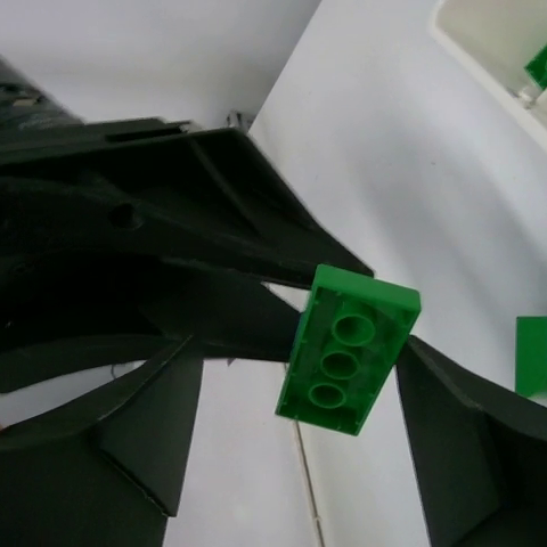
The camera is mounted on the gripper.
Q: Which way is the green lego at (350,348), left or right of the gripper jaws?
A: Right.
Q: Give me the depth of the green lego at (350,348). Measure in cm. Roughly is fine. Write numbers in words.
A: Fourteen centimetres.
